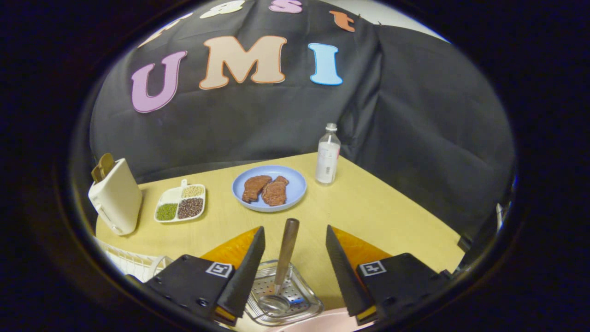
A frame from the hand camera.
Point x=420, y=173 — depth (cm)? Digits only.
Answer: 66.9
Tell me by how much point x=352, y=174 is farther from the camera than point x=394, y=211. (Unit: cm) Digits only.
Answer: 19.6
how far apart point x=318, y=62 and point x=381, y=259
(Unit: cm) Digits only.
Answer: 84.2
What's the depth to point x=381, y=259 (cm)? Digits only.
Answer: 7.1
